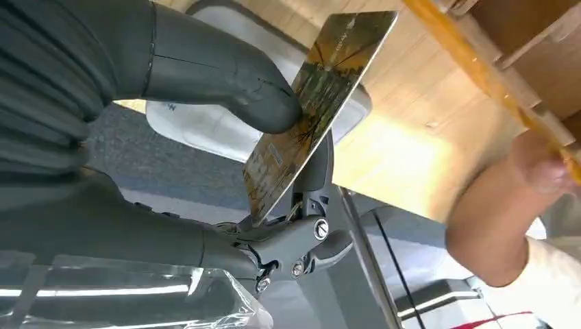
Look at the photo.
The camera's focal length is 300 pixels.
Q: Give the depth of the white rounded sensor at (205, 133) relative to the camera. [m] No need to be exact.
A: 0.18
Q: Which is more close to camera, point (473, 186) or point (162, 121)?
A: point (162, 121)
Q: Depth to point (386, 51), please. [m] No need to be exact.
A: 0.20
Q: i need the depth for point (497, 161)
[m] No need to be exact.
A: 0.36
